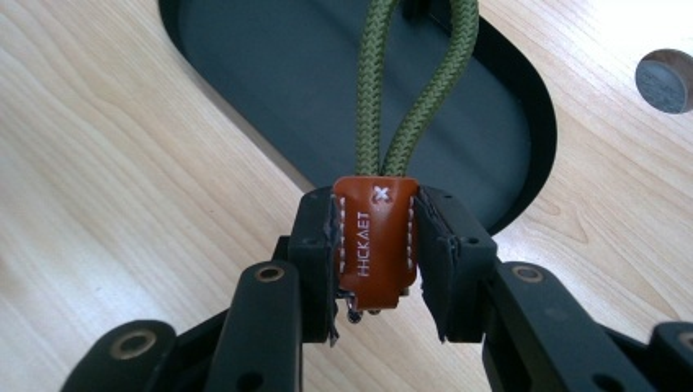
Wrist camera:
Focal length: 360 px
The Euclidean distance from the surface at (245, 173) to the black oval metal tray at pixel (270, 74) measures 76 mm.
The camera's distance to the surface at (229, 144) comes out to 250 mm.
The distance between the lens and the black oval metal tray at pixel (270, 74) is 258 mm.
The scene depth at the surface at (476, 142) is 244 mm.
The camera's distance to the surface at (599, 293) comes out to 227 mm.
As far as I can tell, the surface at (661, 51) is 256 mm from the camera.
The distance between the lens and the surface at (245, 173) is 246 mm.
